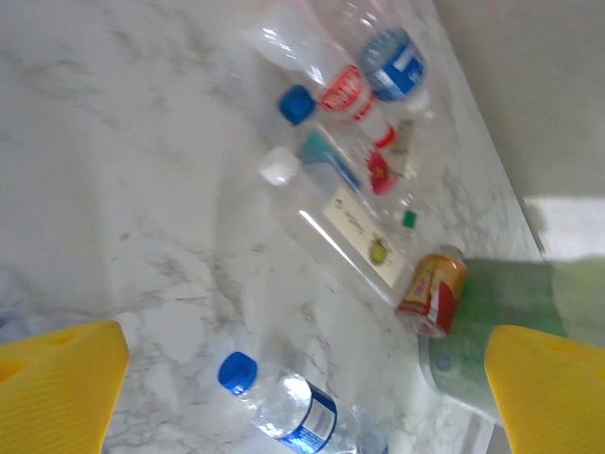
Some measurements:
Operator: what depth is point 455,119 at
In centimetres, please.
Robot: about 55 centimetres
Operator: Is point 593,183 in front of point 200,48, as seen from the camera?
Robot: no
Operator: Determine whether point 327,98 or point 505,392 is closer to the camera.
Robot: point 505,392
